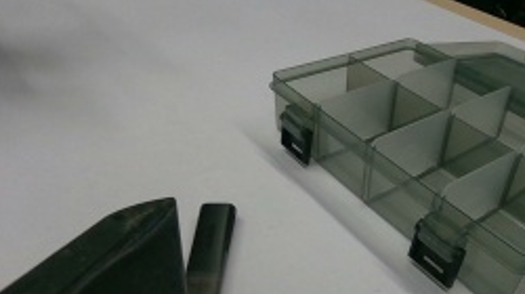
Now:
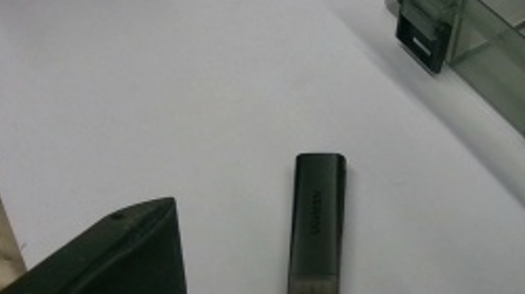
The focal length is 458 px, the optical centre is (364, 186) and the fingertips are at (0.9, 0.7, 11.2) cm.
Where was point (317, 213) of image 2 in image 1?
[210, 237]
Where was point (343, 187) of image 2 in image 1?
[232, 226]
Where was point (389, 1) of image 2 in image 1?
[277, 123]
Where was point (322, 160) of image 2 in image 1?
[218, 206]
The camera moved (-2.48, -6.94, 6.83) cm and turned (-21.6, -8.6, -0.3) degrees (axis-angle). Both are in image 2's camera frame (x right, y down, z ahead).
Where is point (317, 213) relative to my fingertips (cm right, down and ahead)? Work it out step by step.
Match in image 1: (210, 237)
Lens distortion: small
Without the rotation = (210, 237) rotated by (21.6, 8.6, 0.3) degrees = (281, 62)
Disparity in y = 62 - 213 = -151 px
Pixels from centre = 62 - 186 = -124 px
Depth = (focal length * move down - pixels from centre * move ahead) / disparity = (458 * (-6.94) - (-124) * 6.83) / (-151) = (-3178.52 - (-846.92)) / (-151) = -2331.6 / (-151) = 15.4 cm
Right of the camera = (x - centre x) * depth / focal length = (317 - 364) * 15.4 / 458 = -1.6 cm
Down from the camera = (y - centre y) * depth / focal length = (213 - 186) * 15.4 / 458 = 0.9 cm
From the fingertips = (right, down, depth) - fingertips = (-1.6, 0.9, 15.4) - (0.9, 0.7, 11.2) = (-2.5, 0.2, 4.2) cm
Between the fingers? no
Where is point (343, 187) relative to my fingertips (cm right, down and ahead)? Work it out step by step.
Match in image 1: (232, 226)
Lens distortion: small
Without the rotation = (232, 226) rotated by (21.6, 8.6, 0.3) degrees = (301, 50)
Disparity in y = 50 - 187 = -137 px
Pixels from centre = 50 - 186 = -136 px
Depth = (focal length * move down - pixels from centre * move ahead) / disparity = (458 * (-6.94) - (-136) * 6.83) / (-137) = (-3178.52 - (-928.88)) / (-137) = -2249.64 / (-137) = 16.4 cm
Right of the camera = (x - centre x) * depth / focal length = (343 - 364) * 16.4 / 458 = -0.8 cm
Down from the camera = (y - centre y) * depth / focal length = (187 - 186) * 16.4 / 458 = 0.0 cm
From the fingertips = (right, down, depth) - fingertips = (-0.8, 0.0, 16.4) - (0.9, 0.7, 11.2) = (-1.7, -0.7, 5.2) cm
Between the fingers? no
